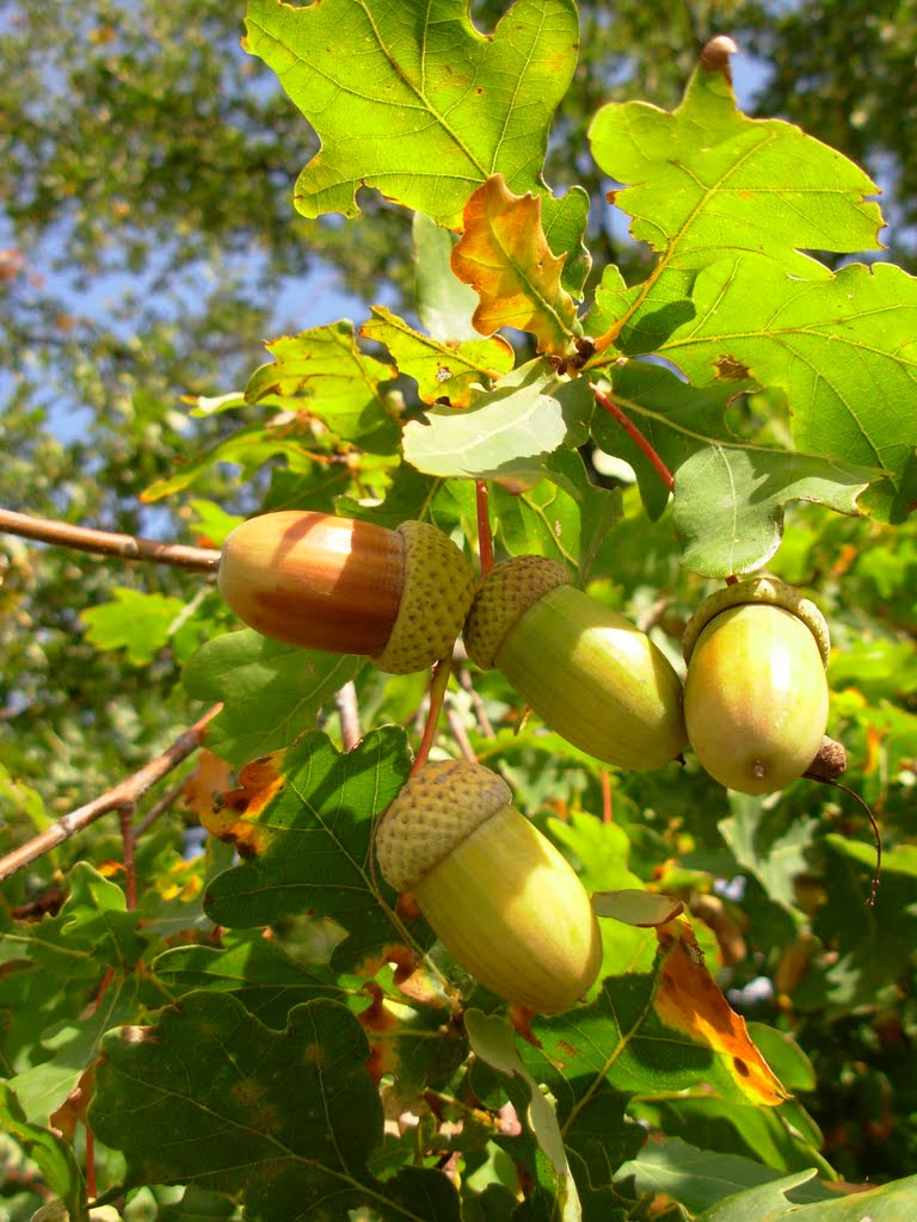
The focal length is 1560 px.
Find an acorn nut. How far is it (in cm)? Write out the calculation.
Position in the image: (491, 884)
Edge pixels: (407, 782), (578, 995)
Size in pixels = √((578 − 407)² + (995 − 782)²) = 273 px
Real size ≈ 3.2 cm
Distance = focal length × real size ÷ size in pixels = 1560 × 3.2 ÷ 273 = 18.3 cm
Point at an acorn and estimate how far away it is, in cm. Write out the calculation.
Position in the image: (349, 586)
Edge pixels: (219, 563), (466, 608)
Size in pixels = √((466 − 219)² + (608 − 563)²) = 251 px
Real size ≈ 3.2 cm
Distance = focal length × real size ÷ size in pixels = 1560 × 3.2 ÷ 251 = 19.9 cm
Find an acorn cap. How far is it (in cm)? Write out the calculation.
Position in the image: (426, 600)
Edge pixels: (410, 673), (442, 531)
Size in pixels = √((442 − 410)² + (673 − 531)²) = 146 px
Real size ≈ 1.9 cm
Distance = focal length × real size ÷ size in pixels = 1560 × 1.9 ÷ 146 = 20.3 cm
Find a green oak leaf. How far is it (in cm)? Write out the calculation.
Position in the image: (731, 180)
Edge pixels: (590, 136), (878, 229)
Size in pixels = √((878 − 590)² + (229 − 136)²) = 303 px
Real size ≈ 3.8 cm
Distance = focal length × real size ÷ size in pixels = 1560 × 3.8 ÷ 303 = 19.6 cm
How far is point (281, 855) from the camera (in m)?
0.206
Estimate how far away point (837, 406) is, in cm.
21.2
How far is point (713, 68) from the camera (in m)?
0.180
